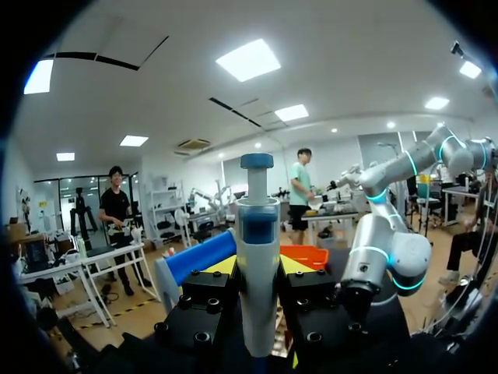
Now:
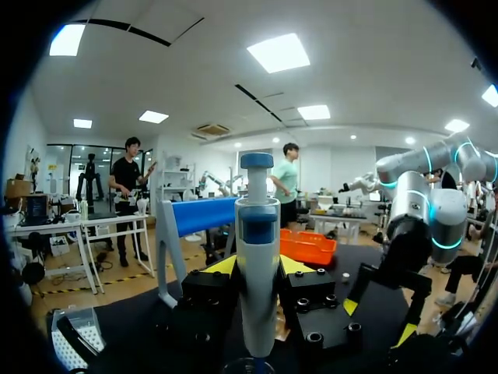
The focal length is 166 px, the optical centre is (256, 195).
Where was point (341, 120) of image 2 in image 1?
[319, 116]
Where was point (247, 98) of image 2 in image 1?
[222, 109]
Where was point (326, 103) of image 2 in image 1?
[302, 102]
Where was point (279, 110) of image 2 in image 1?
[257, 116]
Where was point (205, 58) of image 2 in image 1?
[176, 77]
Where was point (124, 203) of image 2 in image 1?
[118, 234]
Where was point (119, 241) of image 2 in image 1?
[120, 271]
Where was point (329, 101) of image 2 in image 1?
[305, 100]
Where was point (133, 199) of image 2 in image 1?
[127, 229]
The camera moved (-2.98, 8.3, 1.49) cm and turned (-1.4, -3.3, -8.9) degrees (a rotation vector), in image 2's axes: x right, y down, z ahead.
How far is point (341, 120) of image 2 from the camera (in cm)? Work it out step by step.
In image 1: (319, 116)
Lens distortion: too large to triangulate
Depth by eye ≈ 315.8 cm
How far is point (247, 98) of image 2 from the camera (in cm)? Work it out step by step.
In image 1: (222, 109)
Lens distortion: too large to triangulate
Depth by eye ≈ 260.2 cm
